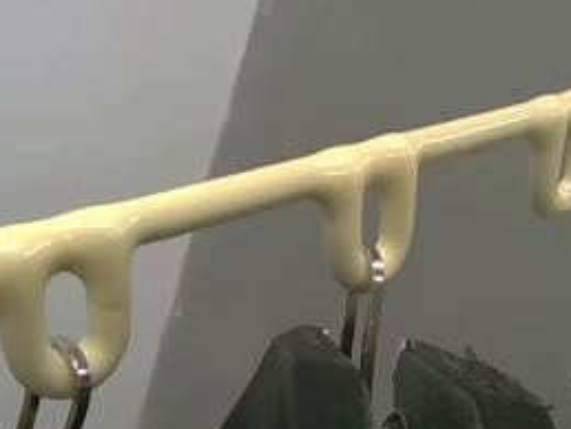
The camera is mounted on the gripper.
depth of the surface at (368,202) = 10.8 cm
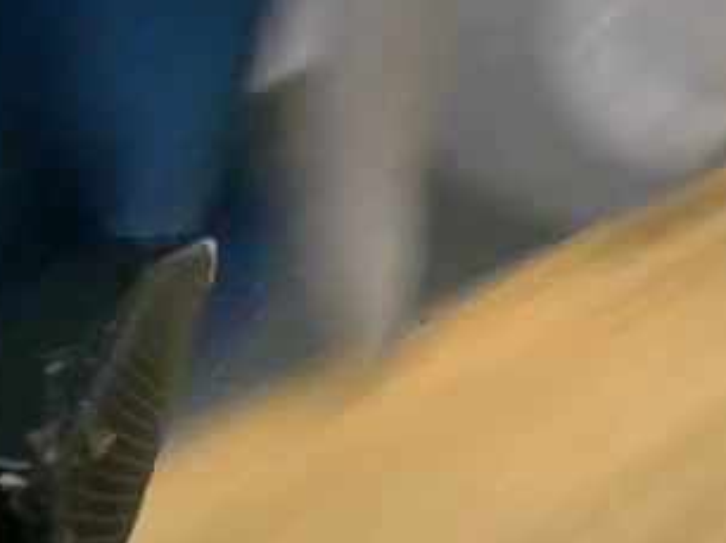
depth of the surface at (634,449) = 20.6 cm
